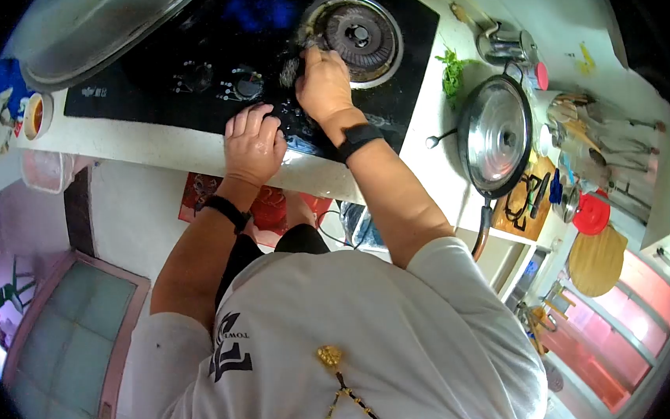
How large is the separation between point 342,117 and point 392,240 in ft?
0.596

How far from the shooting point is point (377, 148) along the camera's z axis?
0.308 metres

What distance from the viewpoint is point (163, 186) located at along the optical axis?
94.3cm

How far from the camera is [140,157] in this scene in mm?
330

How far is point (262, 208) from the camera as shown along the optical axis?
1195 mm

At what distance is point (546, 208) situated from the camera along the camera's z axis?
0.819 m

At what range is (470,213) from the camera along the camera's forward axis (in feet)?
2.089

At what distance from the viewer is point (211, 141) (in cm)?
36.9

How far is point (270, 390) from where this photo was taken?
5.11 inches

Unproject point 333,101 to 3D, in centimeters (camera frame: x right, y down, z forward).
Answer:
(-0.2, -15.4, 32.1)

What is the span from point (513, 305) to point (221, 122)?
194.8 cm

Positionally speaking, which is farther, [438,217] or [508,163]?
[508,163]

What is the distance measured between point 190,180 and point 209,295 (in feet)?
3.307

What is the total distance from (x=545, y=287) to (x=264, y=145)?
1.940 m

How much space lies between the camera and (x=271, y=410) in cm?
11.6

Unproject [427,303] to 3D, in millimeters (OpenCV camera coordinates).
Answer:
(85, 85, 197)

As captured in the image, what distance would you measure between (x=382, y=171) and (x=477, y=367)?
239 millimetres

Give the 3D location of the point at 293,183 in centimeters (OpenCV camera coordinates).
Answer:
(-7.9, -5.1, 46.0)

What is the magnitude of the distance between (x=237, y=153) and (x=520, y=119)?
2.301ft
